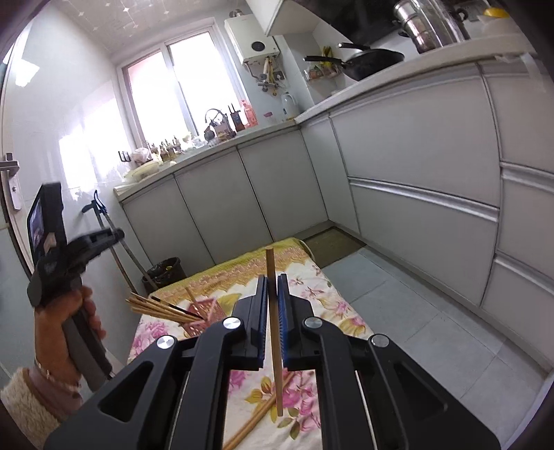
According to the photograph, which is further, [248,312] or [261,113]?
[261,113]

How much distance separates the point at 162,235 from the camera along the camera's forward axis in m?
1.203

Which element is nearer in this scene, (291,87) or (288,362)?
(288,362)

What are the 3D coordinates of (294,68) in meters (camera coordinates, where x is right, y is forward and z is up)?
(0.168, 1.349, 1.289)

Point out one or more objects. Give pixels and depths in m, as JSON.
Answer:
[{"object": "grey tiled floor", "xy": [398, 298], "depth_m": 0.705}]

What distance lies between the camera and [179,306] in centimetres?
59.8

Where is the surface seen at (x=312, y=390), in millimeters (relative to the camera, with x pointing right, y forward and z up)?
(60, 258, -250)

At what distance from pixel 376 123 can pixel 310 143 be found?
0.612 metres

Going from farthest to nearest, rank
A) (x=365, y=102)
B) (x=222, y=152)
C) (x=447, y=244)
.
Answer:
(x=222, y=152) > (x=365, y=102) > (x=447, y=244)

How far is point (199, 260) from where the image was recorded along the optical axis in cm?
130.5

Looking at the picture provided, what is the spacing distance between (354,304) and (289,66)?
1.770m

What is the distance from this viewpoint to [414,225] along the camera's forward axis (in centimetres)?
63.0

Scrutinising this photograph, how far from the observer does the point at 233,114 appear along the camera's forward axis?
159.4 cm

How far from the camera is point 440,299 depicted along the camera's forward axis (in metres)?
0.585

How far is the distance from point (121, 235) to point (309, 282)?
43.0 centimetres

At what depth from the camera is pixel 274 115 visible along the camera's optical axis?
1.630 metres

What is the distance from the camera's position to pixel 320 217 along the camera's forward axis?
4.657 ft

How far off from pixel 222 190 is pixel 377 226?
862mm
